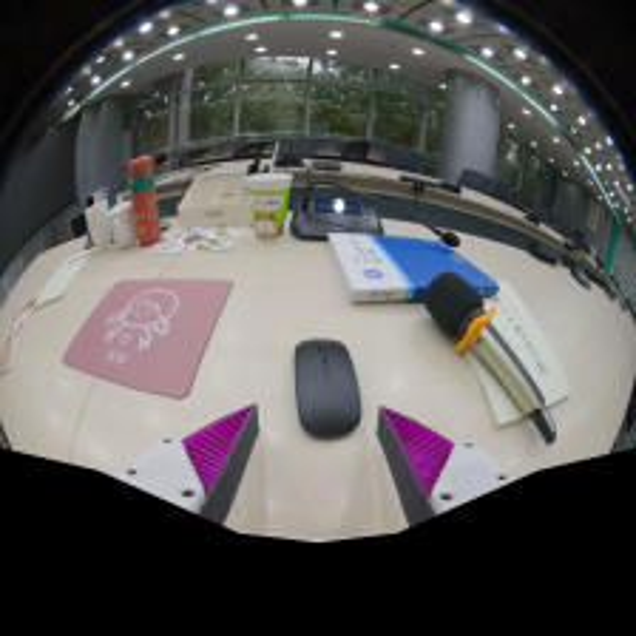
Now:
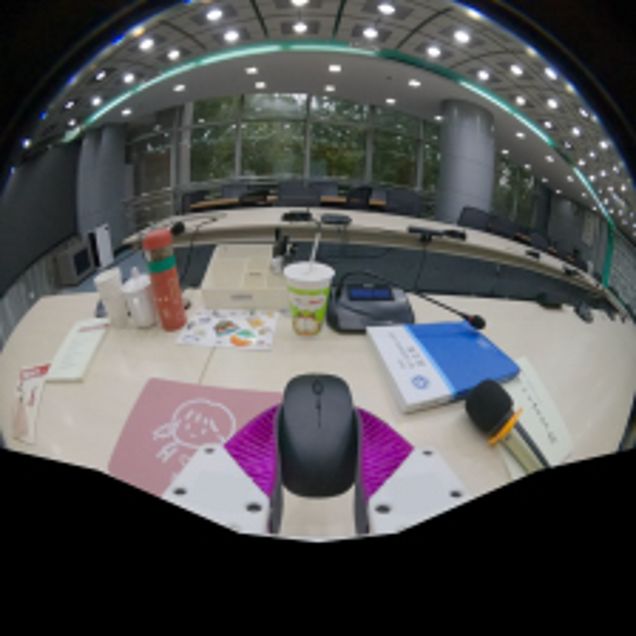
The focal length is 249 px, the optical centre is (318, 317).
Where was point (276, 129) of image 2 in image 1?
[279, 91]
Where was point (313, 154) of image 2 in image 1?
[316, 115]
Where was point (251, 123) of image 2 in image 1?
[251, 84]
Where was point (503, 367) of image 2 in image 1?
[478, 281]
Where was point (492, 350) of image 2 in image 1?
[466, 266]
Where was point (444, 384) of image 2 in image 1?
[401, 279]
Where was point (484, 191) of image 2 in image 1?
[486, 158]
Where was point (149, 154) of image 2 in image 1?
[147, 120]
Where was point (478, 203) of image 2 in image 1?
[479, 167]
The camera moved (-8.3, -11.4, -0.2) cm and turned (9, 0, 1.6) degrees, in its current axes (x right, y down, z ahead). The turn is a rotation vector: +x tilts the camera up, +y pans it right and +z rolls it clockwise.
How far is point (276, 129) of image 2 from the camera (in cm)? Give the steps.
Same point in image 1: (279, 91)
Lens distortion: too large to triangulate
Estimated depth ≈ 372.2 cm
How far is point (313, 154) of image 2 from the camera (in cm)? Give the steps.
Same point in image 1: (316, 115)
Lens distortion: too large to triangulate
Estimated depth ≈ 416.3 cm
